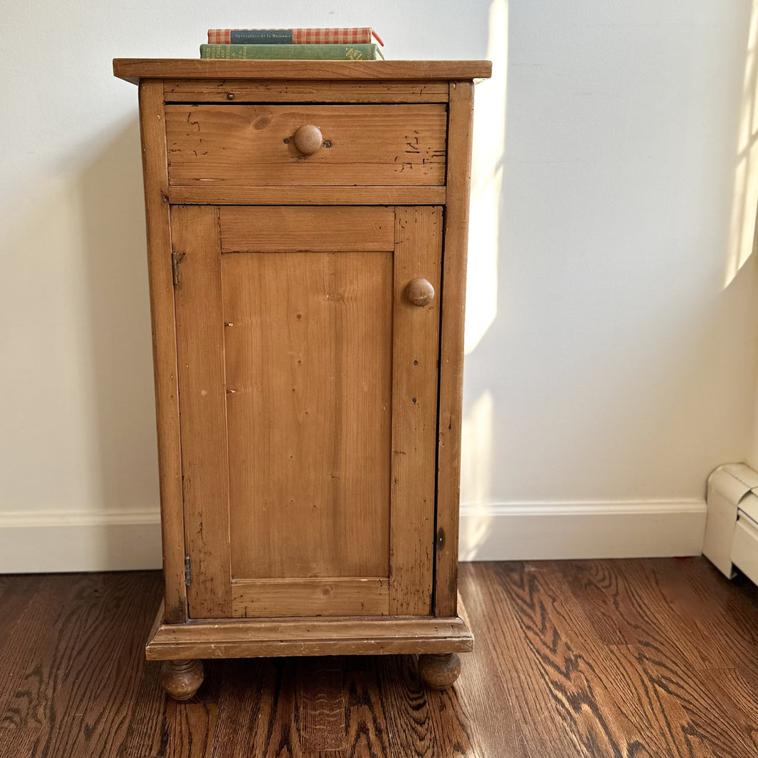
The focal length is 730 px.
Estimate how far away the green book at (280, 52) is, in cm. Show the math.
Edge pixels: (200, 51), (381, 51)
Actual size ≈ 29.0 cm
Size in the image = 381 − 200 = 181 px
Distance = focal length × actual size ÷ size in the image = 730 × 29.0 ÷ 181 = 117.0 cm
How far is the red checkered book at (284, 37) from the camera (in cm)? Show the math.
Edge pixels: (207, 35), (378, 36)
Actual size ≈ 28.3 cm
Size in the image = √((378 − 207)² + (36 − 35)²) = 171 px
Distance = focal length × actual size ÷ size in the image = 730 × 28.3 ÷ 171 = 120.8 cm
